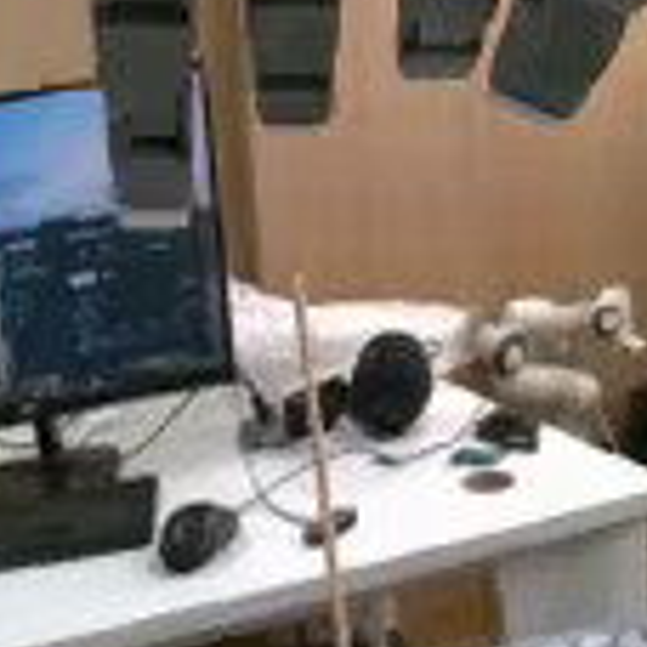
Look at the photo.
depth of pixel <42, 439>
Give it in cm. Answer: ~104.2 cm
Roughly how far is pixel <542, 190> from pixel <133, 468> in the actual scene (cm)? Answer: ~230.3 cm
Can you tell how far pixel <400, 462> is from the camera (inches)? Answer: ~37.4 in
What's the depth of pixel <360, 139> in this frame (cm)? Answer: ~273.4 cm
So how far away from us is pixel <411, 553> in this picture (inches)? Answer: ~28.8 in
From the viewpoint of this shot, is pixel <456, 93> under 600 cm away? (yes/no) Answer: yes
